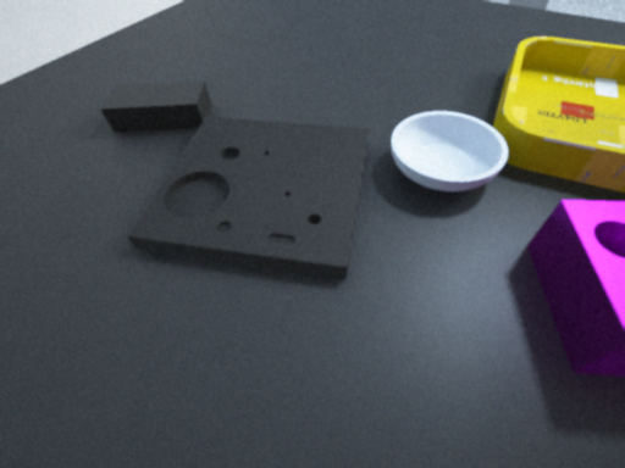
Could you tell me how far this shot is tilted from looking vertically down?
38°

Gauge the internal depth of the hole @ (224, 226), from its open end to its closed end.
0.3 cm

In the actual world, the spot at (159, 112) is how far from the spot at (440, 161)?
27.5 cm

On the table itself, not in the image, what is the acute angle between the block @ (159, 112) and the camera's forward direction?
87°

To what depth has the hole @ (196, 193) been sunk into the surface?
0.9 cm

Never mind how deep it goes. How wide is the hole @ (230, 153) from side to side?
1.8 cm

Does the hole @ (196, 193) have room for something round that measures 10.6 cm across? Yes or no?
no

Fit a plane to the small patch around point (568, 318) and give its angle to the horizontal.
90°

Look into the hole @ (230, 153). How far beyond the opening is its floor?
0.8 cm

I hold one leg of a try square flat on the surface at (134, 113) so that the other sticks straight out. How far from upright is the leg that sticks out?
89°

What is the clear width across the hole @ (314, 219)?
1.0 cm

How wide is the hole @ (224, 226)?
1.0 cm

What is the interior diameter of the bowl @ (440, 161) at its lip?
8.3 cm

